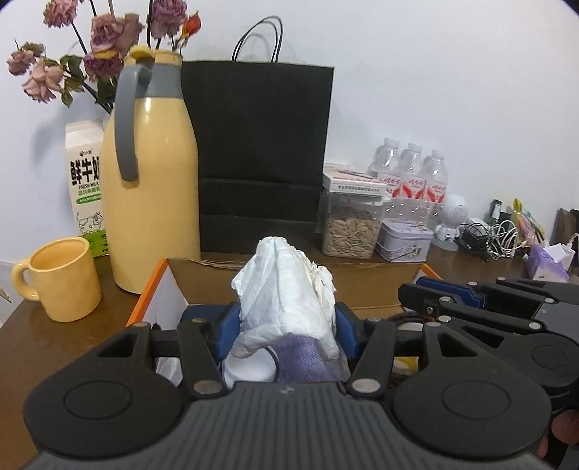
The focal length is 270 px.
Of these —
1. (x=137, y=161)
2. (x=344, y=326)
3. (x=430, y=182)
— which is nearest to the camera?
(x=344, y=326)

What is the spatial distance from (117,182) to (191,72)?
228 mm

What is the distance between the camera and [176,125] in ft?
0.92

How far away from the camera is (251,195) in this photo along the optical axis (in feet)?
1.44

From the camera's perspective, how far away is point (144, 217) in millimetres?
283

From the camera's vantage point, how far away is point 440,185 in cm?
52.8

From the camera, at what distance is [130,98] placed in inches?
7.83

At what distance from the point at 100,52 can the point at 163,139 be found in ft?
0.59

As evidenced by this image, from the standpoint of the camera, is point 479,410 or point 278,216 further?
point 278,216

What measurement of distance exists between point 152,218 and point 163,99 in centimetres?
14.3

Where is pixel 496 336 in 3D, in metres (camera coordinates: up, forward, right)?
(-0.042, 0.088, 0.093)

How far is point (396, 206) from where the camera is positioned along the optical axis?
0.54m

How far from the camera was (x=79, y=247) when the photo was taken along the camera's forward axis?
283 mm

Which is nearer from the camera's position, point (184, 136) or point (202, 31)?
point (184, 136)

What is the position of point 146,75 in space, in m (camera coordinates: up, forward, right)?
(0.185, 0.227, -0.156)

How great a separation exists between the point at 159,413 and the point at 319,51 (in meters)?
0.58

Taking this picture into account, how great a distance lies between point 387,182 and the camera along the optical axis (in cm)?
51.3

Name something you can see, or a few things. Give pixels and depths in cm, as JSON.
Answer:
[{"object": "crumpled white plastic bag", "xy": [286, 289], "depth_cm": 12.3}, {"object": "open cardboard box", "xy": [362, 280], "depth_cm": 32.8}]
